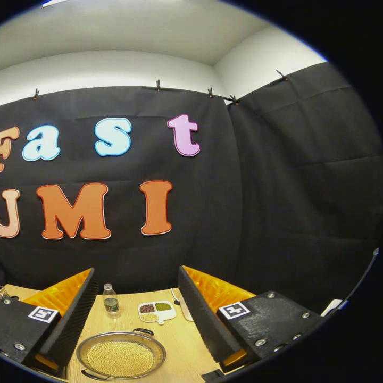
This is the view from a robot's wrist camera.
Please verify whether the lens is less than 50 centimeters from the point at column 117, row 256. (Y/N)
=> N
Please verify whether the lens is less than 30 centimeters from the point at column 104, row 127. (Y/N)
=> N
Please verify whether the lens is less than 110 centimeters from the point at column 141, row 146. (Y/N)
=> Y
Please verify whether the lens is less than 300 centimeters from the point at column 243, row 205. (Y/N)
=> Y
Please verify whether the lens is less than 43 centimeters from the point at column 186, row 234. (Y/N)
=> N
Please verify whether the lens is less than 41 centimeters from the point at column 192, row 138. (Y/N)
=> N
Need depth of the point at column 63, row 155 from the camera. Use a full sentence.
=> As far as I can tell, the point at column 63, row 155 is 64 centimeters from the camera.
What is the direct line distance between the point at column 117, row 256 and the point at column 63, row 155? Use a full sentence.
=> In the real scene, the point at column 117, row 256 and the point at column 63, row 155 are separated by 65 centimeters, point to point.
